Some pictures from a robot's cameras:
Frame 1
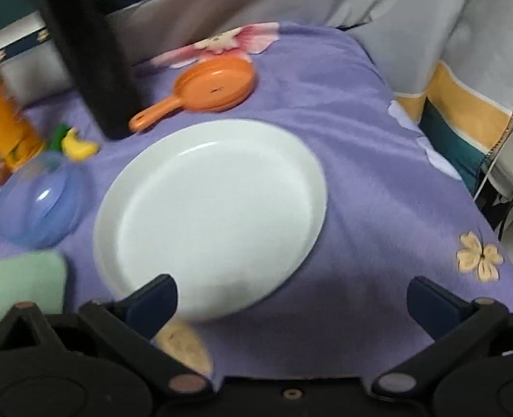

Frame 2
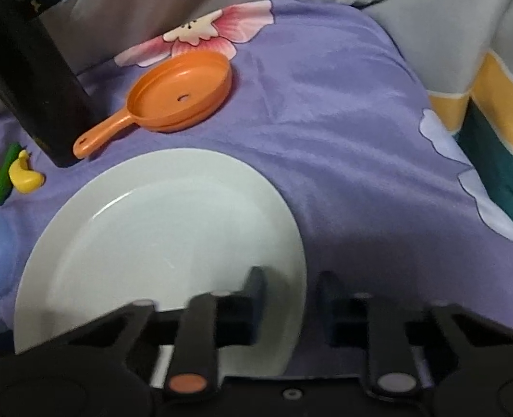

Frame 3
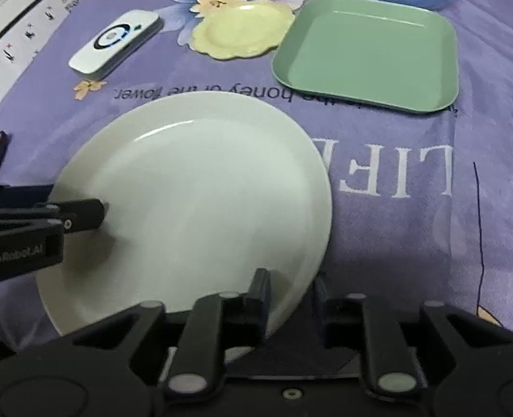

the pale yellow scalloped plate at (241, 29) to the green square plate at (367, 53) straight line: 11.9 centimeters
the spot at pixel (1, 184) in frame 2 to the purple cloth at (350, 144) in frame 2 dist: 32.8 centimeters
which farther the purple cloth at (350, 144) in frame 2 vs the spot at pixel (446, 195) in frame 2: The purple cloth at (350, 144) in frame 2
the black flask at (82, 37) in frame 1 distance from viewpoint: 28.4 centimeters
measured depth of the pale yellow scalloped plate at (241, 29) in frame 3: 30.0 centimeters
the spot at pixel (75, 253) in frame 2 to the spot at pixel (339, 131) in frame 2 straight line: 19.5 centimeters
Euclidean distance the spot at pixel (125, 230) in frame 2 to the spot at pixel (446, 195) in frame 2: 19.7 centimeters
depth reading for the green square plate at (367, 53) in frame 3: 26.1 centimeters
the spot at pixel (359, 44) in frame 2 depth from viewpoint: 26.9 centimeters
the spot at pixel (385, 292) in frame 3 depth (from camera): 17.3 centimeters
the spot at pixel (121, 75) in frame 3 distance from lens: 30.3 centimeters
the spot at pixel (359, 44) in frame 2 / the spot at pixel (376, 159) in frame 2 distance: 13.0 centimeters
